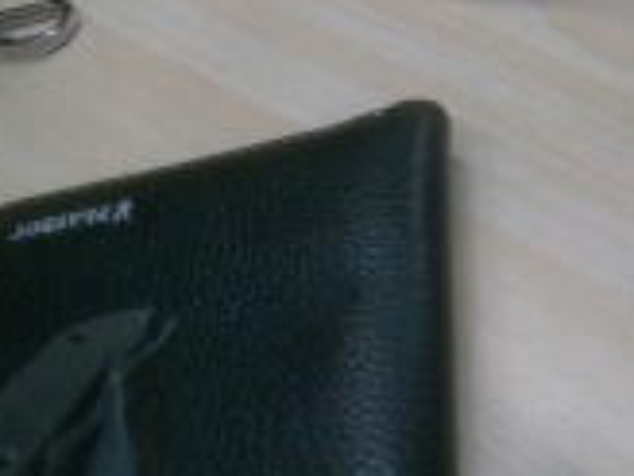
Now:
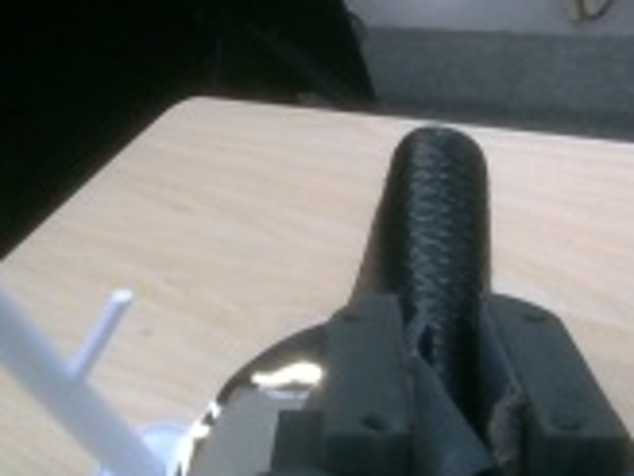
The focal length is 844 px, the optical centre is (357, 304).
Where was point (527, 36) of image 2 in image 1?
out of view
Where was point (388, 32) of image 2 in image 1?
out of view
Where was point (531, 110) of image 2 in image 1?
out of view
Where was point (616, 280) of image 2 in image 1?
out of view
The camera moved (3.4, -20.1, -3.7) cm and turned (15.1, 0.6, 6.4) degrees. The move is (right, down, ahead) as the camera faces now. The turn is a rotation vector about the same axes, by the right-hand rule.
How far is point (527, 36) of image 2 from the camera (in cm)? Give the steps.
Same point in image 1: out of view, so can't triangulate
Estimated depth ~ 202.8 cm
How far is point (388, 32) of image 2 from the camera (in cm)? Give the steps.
Same point in image 1: out of view, so can't triangulate
Estimated depth ~ 228.7 cm
